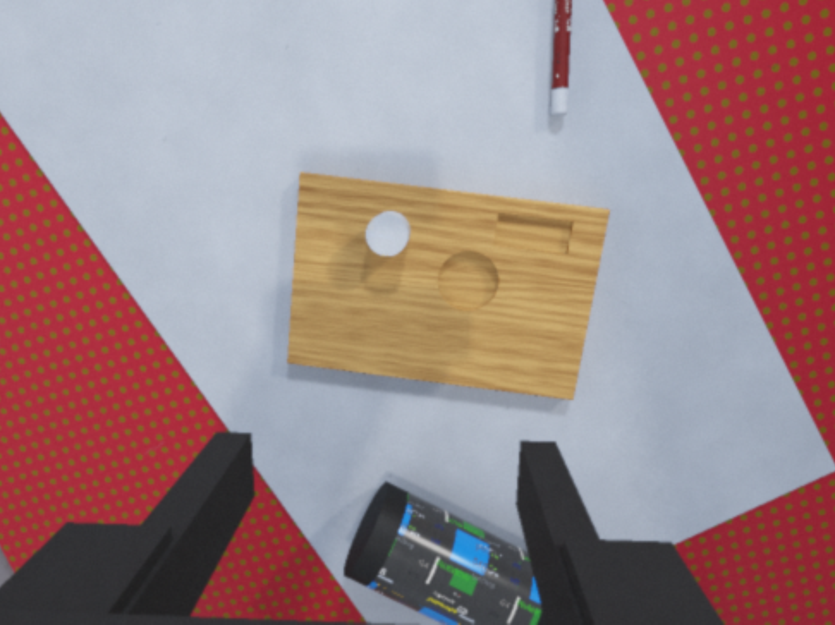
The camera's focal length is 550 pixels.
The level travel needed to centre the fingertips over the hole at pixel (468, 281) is 3.0 cm.
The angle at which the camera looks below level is 75 deg.
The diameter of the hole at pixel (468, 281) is 3.8 cm.
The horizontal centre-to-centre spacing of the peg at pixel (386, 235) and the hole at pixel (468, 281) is 5.8 cm.
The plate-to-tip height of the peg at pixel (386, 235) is 2.1 cm.
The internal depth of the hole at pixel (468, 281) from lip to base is 0.6 cm.
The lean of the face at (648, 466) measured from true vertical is 90 deg.
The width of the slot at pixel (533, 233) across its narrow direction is 2.0 cm.
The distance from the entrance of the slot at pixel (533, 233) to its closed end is 0.4 cm.
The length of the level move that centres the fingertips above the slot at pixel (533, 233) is 7.8 cm.
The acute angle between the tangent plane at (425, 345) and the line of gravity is 90 deg.
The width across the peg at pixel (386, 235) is 2.5 cm.
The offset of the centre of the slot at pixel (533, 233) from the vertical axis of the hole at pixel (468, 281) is 4.9 cm.
